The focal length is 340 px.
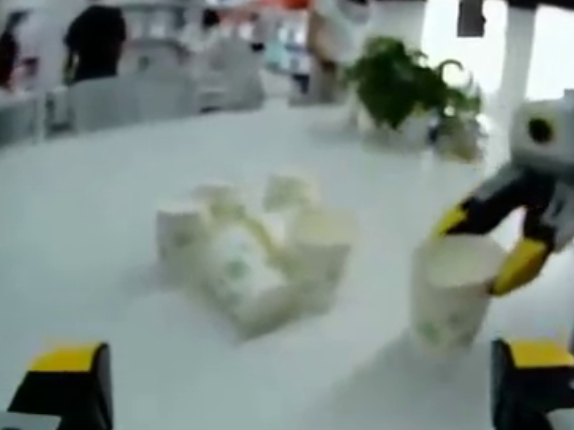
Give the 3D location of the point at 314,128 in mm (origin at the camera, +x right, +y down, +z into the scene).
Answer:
(86, -269, 1023)

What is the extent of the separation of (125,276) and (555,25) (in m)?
5.80

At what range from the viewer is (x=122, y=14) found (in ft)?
6.13

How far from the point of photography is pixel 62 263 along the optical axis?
33.5 centimetres

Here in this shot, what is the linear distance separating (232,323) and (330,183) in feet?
1.24

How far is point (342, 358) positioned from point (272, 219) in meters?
0.15

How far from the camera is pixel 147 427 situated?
18.5 centimetres

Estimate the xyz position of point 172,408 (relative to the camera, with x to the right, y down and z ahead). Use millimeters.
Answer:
(-82, 140, 203)

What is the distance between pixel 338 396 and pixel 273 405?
49mm

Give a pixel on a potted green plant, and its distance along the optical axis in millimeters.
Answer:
(410,95), 798 millimeters

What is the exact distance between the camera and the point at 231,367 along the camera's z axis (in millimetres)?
245

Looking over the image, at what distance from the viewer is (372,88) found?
33.96 inches

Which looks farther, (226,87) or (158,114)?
(226,87)

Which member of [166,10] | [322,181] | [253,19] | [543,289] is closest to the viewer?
[543,289]

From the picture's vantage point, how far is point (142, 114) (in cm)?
105.3

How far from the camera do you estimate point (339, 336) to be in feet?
0.93

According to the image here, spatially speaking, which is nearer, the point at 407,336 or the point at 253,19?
the point at 407,336

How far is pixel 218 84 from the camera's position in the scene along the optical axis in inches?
99.91
